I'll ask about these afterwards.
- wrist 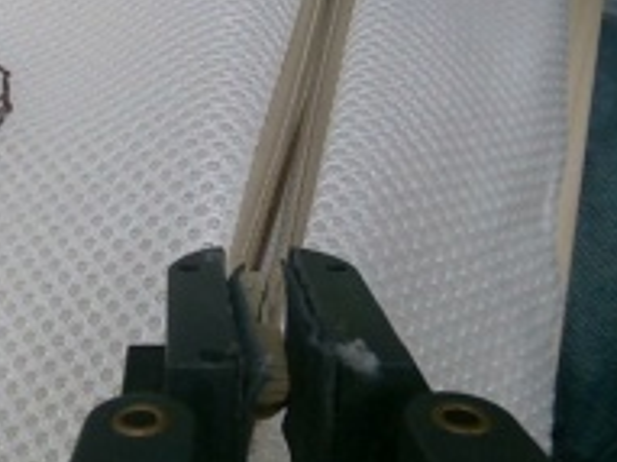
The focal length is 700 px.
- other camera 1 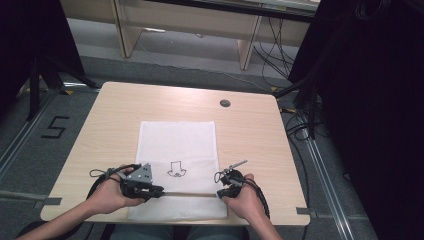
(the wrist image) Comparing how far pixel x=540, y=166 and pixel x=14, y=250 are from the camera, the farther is pixel x=540, y=166.
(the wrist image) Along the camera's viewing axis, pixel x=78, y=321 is 15.1 centimetres out.
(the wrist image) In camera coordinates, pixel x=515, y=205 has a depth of 19.2 centimetres.
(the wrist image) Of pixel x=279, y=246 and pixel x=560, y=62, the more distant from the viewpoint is pixel x=560, y=62.
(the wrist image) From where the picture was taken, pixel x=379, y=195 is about 18.1 centimetres away.
